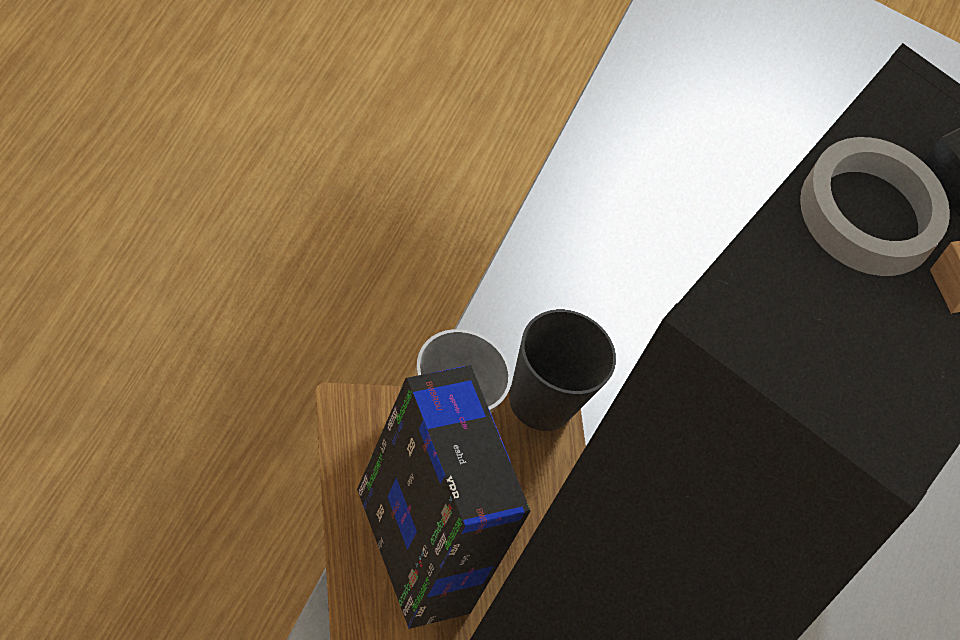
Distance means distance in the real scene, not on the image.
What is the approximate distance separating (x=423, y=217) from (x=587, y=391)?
3.630ft

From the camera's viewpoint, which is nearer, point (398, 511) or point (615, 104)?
point (398, 511)

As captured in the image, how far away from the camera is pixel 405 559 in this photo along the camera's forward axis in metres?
1.891

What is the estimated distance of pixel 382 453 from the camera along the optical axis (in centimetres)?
189.7

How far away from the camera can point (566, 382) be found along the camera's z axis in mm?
2086

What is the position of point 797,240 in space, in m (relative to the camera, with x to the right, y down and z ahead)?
(0.220, -0.055, 1.500)

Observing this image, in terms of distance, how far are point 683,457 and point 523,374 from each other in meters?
0.498

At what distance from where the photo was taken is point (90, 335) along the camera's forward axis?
2817 mm

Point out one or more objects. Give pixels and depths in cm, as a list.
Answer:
- box (441,496): 178.5 cm

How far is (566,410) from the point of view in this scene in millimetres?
2017

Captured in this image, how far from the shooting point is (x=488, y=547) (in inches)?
71.30

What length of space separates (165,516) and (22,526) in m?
0.176

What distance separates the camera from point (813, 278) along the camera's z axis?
1.485 metres

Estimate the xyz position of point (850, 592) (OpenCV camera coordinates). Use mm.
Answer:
(351, 258, 2053)

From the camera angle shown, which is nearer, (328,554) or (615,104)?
(328,554)

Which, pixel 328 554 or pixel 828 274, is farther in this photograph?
pixel 328 554

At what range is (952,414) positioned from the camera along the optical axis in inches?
57.18

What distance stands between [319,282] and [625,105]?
2.507 ft
